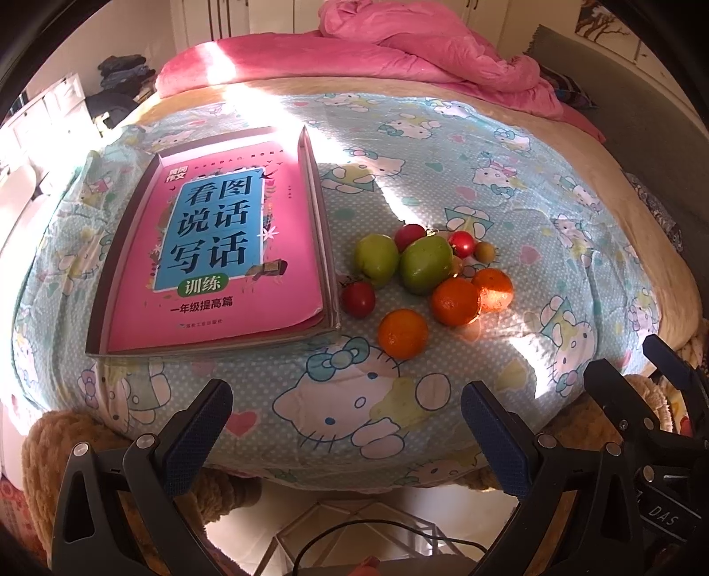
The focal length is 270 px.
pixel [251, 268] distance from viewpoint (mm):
230
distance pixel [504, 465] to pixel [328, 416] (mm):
146
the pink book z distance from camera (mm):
238
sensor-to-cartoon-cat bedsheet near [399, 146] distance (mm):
366
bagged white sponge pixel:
Can't see any bagged white sponge
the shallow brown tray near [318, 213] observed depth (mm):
236
